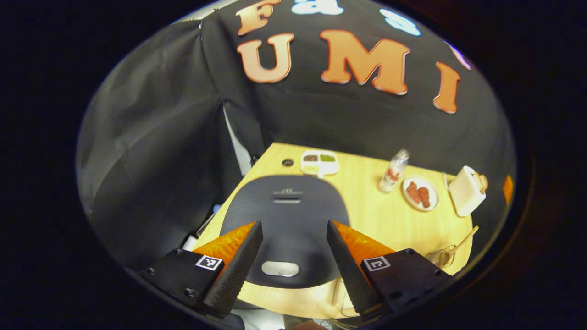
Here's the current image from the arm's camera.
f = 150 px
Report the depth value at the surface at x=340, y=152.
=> 760 mm
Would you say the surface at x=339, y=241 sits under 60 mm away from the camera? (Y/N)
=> N
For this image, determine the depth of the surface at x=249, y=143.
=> 1115 mm
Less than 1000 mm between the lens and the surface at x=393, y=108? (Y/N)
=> Y
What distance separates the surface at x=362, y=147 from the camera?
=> 687 mm
